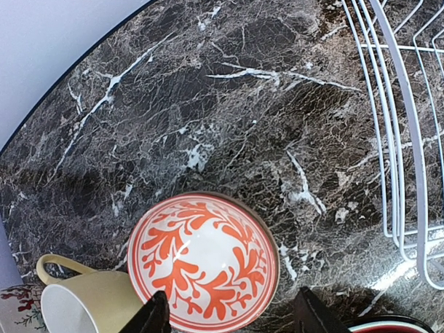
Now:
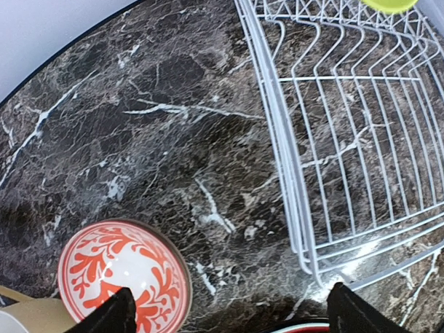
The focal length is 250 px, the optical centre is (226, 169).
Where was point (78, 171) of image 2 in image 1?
[155, 138]
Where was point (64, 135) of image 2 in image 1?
[139, 99]
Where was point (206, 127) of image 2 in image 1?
[300, 95]
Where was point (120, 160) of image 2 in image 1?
[203, 127]
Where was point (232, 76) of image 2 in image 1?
[326, 43]
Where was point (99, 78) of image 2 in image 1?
[177, 40]
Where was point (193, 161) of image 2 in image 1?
[286, 132]
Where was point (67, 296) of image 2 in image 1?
[135, 273]
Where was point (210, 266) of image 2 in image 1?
[295, 249]
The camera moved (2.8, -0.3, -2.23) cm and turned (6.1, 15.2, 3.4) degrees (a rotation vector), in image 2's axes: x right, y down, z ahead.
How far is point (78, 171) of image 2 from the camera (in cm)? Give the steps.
In image 1: (155, 138)
Lens distortion: too large to triangulate
Depth by eye: about 26.8 cm
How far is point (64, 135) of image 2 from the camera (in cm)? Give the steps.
In image 1: (139, 99)
Lens distortion: too large to triangulate
Depth by eye: about 27.6 cm
